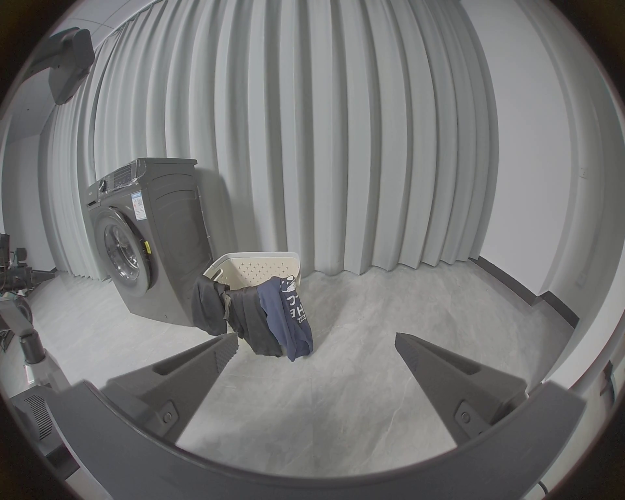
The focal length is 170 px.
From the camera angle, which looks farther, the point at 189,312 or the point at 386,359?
the point at 189,312

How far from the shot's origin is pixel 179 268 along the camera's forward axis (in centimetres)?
66.8

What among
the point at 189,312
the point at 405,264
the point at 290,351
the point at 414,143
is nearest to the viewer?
the point at 290,351

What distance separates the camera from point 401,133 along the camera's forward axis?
0.826 metres

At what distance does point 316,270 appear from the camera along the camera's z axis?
1.246 m

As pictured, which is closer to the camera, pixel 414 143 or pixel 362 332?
pixel 362 332

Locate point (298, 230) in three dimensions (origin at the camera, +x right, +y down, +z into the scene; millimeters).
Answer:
(-91, -119, 1029)

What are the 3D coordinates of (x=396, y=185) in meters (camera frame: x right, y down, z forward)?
(0.522, -0.405, 0.964)

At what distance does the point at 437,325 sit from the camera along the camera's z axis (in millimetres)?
713

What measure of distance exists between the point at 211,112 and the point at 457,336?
1.853 meters

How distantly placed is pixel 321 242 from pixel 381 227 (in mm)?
427

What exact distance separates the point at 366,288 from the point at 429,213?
2.202ft

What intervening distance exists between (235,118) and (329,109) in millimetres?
540

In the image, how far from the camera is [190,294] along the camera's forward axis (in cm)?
73.7

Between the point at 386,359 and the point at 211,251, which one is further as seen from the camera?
the point at 211,251

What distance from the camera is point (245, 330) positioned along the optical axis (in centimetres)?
56.6

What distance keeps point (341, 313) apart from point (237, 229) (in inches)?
30.89

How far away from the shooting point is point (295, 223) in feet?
3.373

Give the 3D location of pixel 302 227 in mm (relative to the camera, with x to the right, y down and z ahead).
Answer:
(-62, -136, 1027)

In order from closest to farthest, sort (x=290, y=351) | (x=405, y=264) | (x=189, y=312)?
(x=290, y=351) < (x=189, y=312) < (x=405, y=264)

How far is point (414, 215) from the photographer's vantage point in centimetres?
106.5

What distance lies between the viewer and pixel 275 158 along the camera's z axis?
88.7 cm

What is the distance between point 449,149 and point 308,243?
117.7cm
